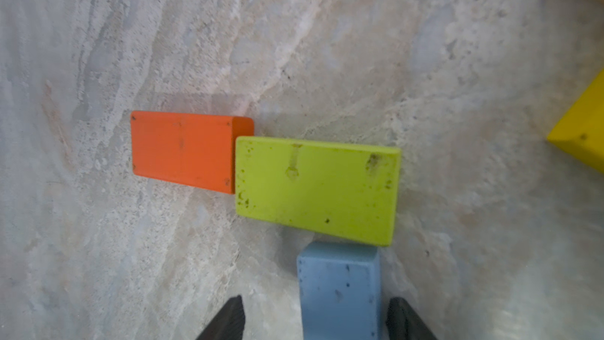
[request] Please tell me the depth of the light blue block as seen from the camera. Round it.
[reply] In this image, the depth of the light blue block is roughly 4 in.
